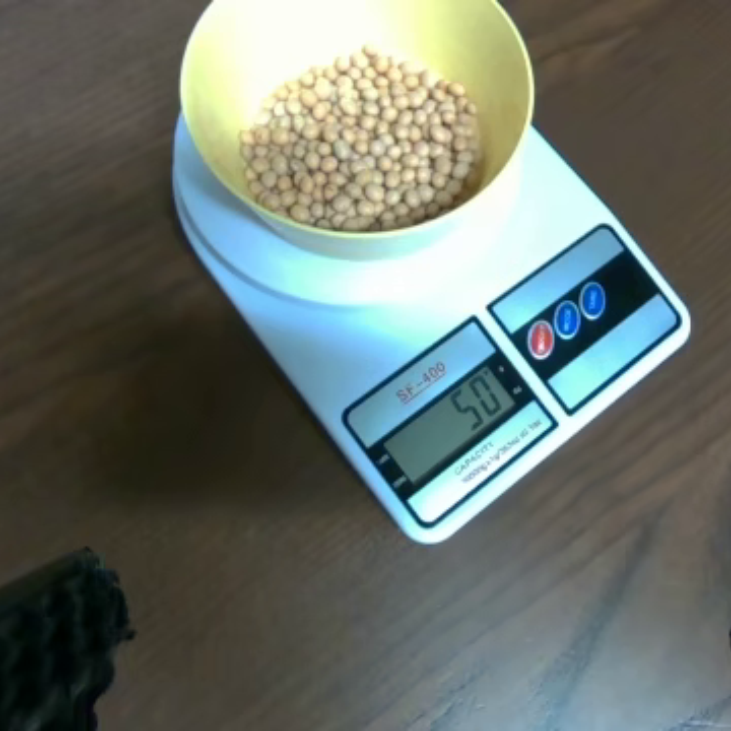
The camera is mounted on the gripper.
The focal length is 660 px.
Is the gripper pointing at the pale yellow bowl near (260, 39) tightly enough, meaning within 5 centimetres? Write 1 for yes and 0 for no.

0

What's the fingertip-to-target distance if the target is the white scale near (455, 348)?

About 17.2 centimetres.

How far should I advance the hand so its fingertips are level with the pale yellow bowl?

20.3 centimetres ahead.

